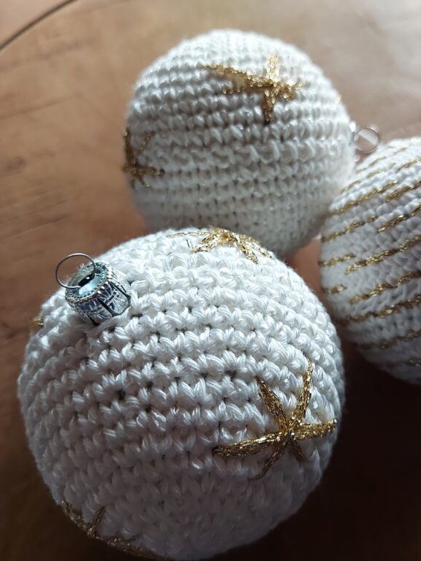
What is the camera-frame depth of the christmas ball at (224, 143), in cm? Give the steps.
Edges: (123, 146), (353, 146)
Physical size across the line of sight ≈ 7.5 cm
Apparent size = 353 - 123 = 230 px
Focal length ≈ 520 px
Depth = focal length * physical size / apparent size = 520 * 7.5 / 230 = 17.0 cm
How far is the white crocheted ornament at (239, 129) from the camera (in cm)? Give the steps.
Edges: (123, 142), (352, 142)
Physical size across the line of sight ≈ 7.4 cm
Apparent size = 352 - 123 = 229 px
Depth = focal length * physical size / apparent size = 520 * 7.4 / 229 = 16.8 cm
